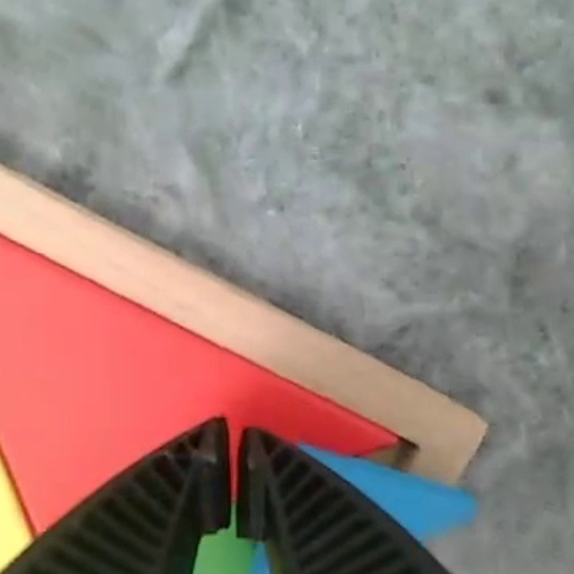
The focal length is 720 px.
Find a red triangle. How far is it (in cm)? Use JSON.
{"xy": [86, 377], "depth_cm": 12.9}
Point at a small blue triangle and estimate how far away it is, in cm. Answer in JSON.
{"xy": [426, 506], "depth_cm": 12.7}
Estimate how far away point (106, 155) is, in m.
0.131
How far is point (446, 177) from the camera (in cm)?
13.4
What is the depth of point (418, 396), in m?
0.134
